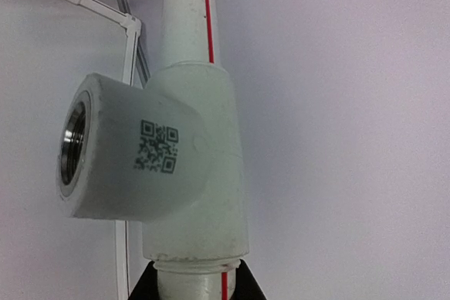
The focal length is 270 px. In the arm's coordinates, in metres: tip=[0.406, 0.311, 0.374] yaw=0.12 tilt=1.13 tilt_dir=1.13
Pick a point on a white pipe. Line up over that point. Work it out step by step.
White pipe: at (181, 298)
Where the gripper would land: (16, 235)
Error right in the image ≈ -0.025 m (measured in the arm's xy plane; from this camera angle, the point appears right of the landing spot)
Error up in the image ≈ -0.006 m
Image right, in the arm's axes = (cos(yaw), sin(yaw)) = (cos(0.12), sin(0.12)) = (0.993, 0.120)
Image up, in the arm's axes = (-sin(yaw), cos(yaw)) = (-0.120, 0.993)
Move = error right × image right + error up × image up = -0.025 × (0.993, 0.120) + (-0.006) × (-0.120, 0.993) = (-0.024, -0.009) m
Goal = tip + move = (0.406, 0.311) + (-0.024, -0.009) = (0.382, 0.302) m
Distance to move = √((-0.024)² + (-0.009)²) = 0.026 m
Already lined up (within 0.02 m)? 0.026 ≥ 0.02, so no
